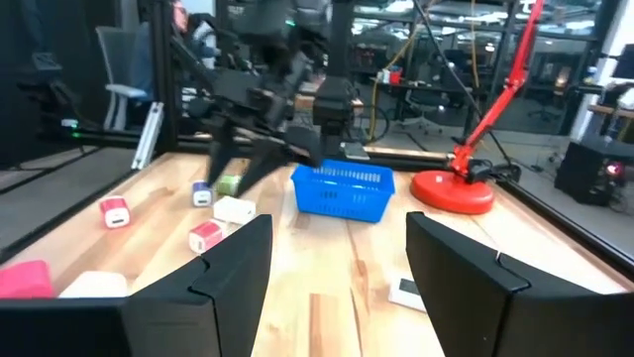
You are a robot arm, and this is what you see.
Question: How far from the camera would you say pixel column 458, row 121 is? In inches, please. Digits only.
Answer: 181.9

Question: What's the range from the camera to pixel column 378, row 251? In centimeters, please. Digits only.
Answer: 41.8

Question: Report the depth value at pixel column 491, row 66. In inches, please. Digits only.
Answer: 170.2

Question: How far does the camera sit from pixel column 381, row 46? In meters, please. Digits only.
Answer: 4.064

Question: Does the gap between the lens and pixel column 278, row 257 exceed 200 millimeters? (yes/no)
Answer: yes

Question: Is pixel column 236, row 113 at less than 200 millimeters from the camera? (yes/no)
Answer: no

